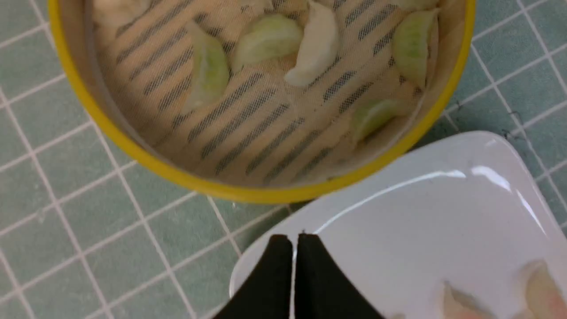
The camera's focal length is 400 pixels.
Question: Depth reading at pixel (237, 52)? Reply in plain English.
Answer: Around 27.0 centimetres.

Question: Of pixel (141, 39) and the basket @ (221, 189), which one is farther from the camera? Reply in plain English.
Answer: The farther one is pixel (141, 39).

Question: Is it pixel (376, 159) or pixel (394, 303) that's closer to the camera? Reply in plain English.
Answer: Going with pixel (376, 159).

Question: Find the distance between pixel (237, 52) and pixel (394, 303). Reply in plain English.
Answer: My estimate is 20.6 centimetres.

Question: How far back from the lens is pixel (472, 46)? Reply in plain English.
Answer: That's 29.5 centimetres.

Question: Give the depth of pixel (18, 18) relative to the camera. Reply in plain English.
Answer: Roughly 29.4 centimetres.

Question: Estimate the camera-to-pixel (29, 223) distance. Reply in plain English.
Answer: About 28.0 centimetres from the camera.

